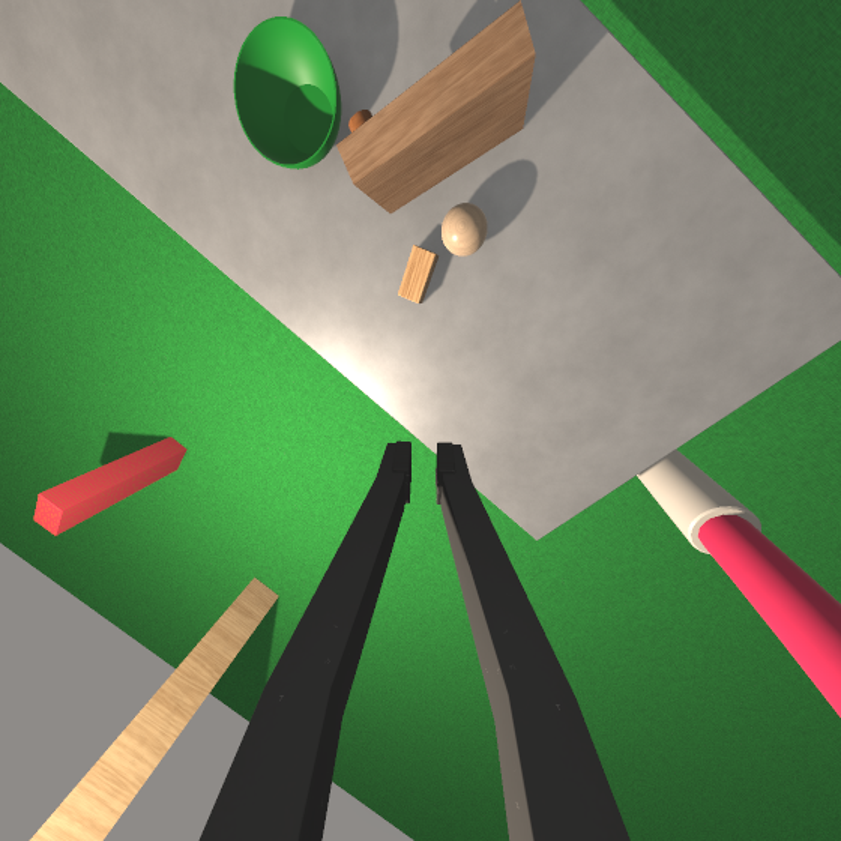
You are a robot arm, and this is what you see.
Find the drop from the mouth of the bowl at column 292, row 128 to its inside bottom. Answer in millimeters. 52 millimetres.
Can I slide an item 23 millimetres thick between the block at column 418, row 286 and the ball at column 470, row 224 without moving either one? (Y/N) N.
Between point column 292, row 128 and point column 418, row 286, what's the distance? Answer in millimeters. 260 millimetres.
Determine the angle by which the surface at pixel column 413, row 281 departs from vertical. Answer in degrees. 90 deg.
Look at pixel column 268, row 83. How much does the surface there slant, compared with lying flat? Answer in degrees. 54 deg.
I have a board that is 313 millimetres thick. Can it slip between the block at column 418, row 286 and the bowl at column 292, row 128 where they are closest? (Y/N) N.
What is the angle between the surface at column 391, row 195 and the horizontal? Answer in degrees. 90 deg.
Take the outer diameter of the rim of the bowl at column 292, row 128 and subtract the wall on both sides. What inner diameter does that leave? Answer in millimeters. 125 millimetres.
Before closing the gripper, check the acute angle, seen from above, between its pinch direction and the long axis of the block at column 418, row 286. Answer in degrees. 70 deg.
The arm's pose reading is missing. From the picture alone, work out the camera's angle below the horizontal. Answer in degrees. 65 deg.
